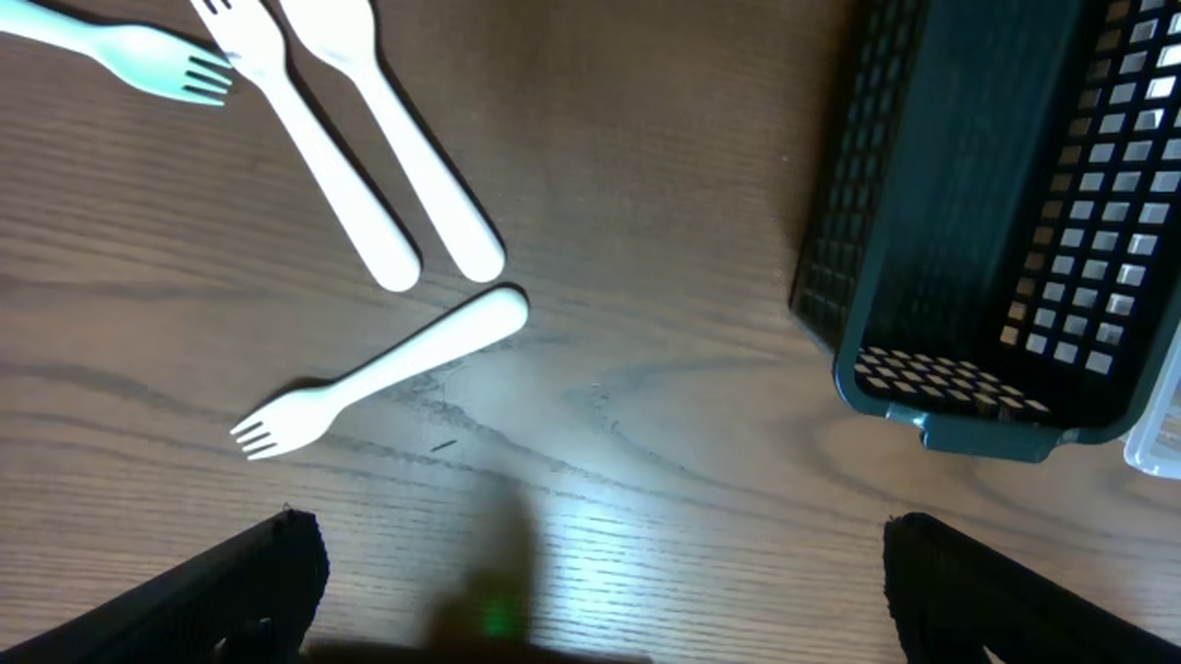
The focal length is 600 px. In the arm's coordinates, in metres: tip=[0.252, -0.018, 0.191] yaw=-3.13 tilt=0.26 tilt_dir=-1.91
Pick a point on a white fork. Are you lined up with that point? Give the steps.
White fork: at (379, 369)
Spot straight below the gripper: (554, 315)
Offset right in the picture ≈ -0.085 m
Offset up in the picture ≈ -0.026 m
Picture right, in the arm's axes = (cos(yaw), sin(yaw)) = (cos(-3.13), sin(-3.13)) = (-1.000, -0.012)
Picture up, in the arm's axes = (-sin(yaw), cos(yaw)) = (0.012, -1.000)
Move = offset right · picture right + offset up · picture up = -0.085 · (-1.000, -0.012) + (-0.026) · (0.012, -1.000) = (0.085, 0.027) m
Target = tip + move = (0.252, -0.018) + (0.085, 0.027) = (0.337, 0.009) m
Length of the move = √(0.085² + 0.027²) = 0.089 m
Lined up (within 0.02 m)? 0.089 ≥ 0.02, so no
